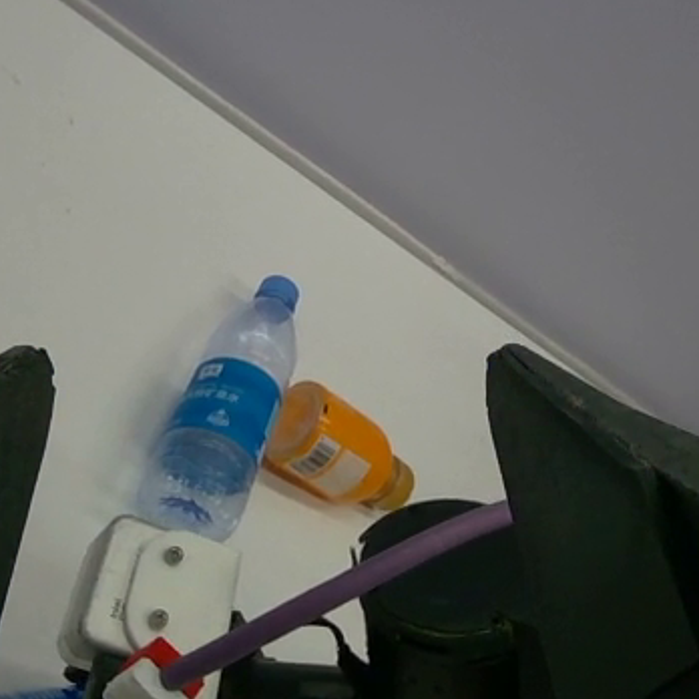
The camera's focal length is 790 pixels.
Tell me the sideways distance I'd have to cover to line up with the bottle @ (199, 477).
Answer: 2.1 in to the left or so.
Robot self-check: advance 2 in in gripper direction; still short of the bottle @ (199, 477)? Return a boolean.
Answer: True
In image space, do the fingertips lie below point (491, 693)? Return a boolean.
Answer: False.
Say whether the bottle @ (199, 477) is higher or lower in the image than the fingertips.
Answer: In the image, the bottle @ (199, 477) appears lower than the fingertips.
